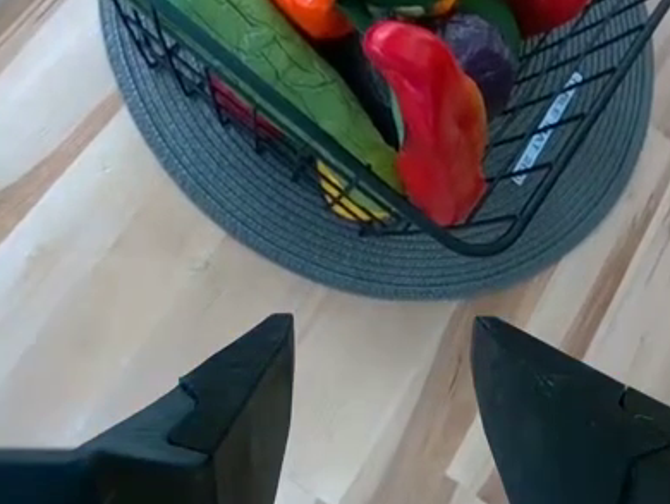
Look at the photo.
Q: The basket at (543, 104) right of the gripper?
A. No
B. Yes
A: B. Yes
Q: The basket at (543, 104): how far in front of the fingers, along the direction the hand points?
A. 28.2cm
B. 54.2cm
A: A. 28.2cm
